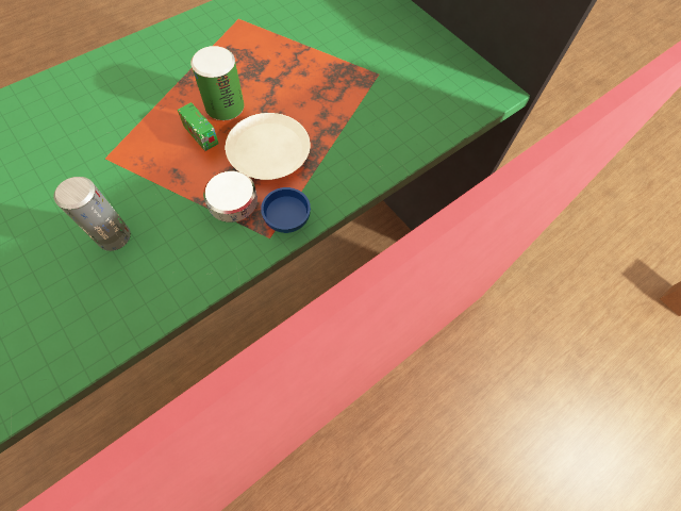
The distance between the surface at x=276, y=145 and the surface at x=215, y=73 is 15 cm.
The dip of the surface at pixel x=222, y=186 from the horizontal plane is 0 degrees.
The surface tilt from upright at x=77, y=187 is 90 degrees.
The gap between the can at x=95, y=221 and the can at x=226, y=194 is 13 cm.
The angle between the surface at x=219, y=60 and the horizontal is 0 degrees.
